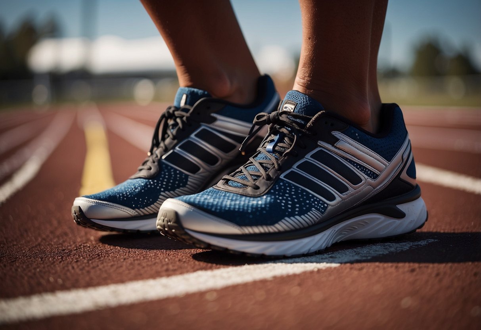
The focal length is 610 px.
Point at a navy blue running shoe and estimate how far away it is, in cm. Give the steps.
Location: (307, 187)
Edge pixels: (157, 225), (412, 160)
Size in pixels = √((412 - 157)² + (225 - 160)²) = 263 px
Actual size ≈ 27.9 cm
Depth = focal length · actual size / size in pixels = 610 · 27.9 / 263 = 64.7 cm
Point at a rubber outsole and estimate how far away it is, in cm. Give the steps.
Location: (181, 235)
Edge pixels: (158, 229), (420, 227)
Size in pixels = √((420 - 158)² + (229 - 227)²) = 262 px
Actual size ≈ 25.4 cm
Depth = focal length · actual size / size in pixels = 610 · 25.4 / 262 = 59.1 cm
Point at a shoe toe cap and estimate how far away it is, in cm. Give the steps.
Location: (200, 219)
Edge pixels: (162, 205), (243, 233)
Size in pixels = √((243 - 162)² + (233 - 205)²) = 86 px
Actual size ≈ 8.3 cm
Depth = focal length · actual size / size in pixels = 610 · 8.3 / 86 = 58.9 cm
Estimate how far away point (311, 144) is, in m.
0.651
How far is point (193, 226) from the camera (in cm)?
59.0
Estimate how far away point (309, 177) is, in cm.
64.2
